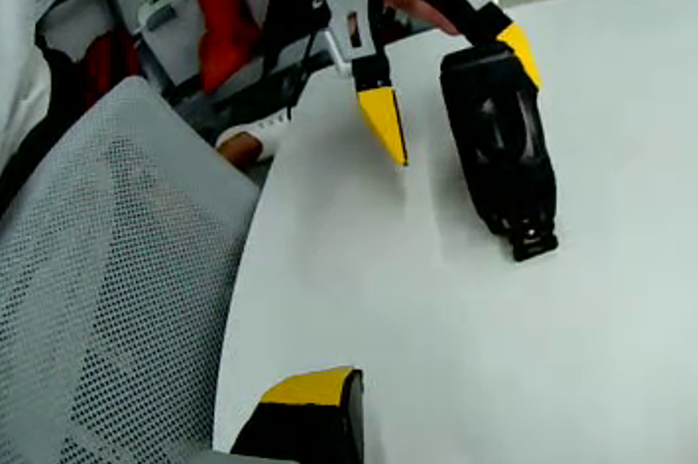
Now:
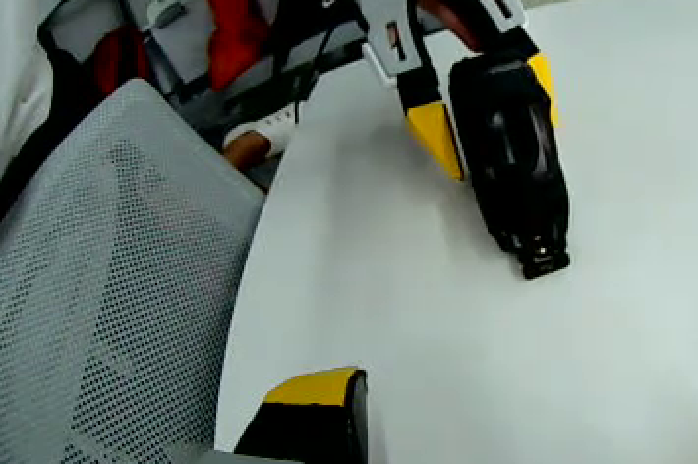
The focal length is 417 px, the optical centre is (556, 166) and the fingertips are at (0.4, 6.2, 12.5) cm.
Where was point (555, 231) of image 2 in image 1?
[543, 213]
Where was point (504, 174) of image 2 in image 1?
[494, 157]
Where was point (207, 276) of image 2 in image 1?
[204, 273]
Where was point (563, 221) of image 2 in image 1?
[550, 203]
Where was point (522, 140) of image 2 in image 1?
[510, 126]
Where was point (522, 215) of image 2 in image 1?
[510, 198]
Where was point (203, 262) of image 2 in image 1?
[200, 259]
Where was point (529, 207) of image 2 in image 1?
[517, 189]
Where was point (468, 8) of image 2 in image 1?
out of view
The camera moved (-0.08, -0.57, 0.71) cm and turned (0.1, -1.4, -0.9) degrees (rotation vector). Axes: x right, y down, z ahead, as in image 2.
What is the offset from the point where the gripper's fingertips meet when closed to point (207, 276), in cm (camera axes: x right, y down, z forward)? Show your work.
Same point in image 1: (204, 273)
Lens distortion: too large to triangulate
Estimated depth ≈ 20.9 cm
Right of the camera ≈ -24.5 cm
Down from the camera ≈ 7.7 cm
Offset = (right, down, depth) - fingertips = (-24.5, 7.7, 20.9) - (0.4, 6.2, 12.5) = (-24.9, 1.5, 8.4) cm
Would the fingertips close on that exact spot? no
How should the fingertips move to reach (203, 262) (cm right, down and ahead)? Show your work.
Same point in image 1: (200, 259)
Lens distortion: too large to triangulate
Estimated depth ≈ 21.1 cm
Right of the camera ≈ -25.0 cm
Down from the camera ≈ 6.8 cm
Offset = (right, down, depth) - fingertips = (-25.0, 6.8, 21.1) - (0.4, 6.2, 12.5) = (-25.4, 0.6, 8.6) cm
Would the fingertips close on that exact spot? no
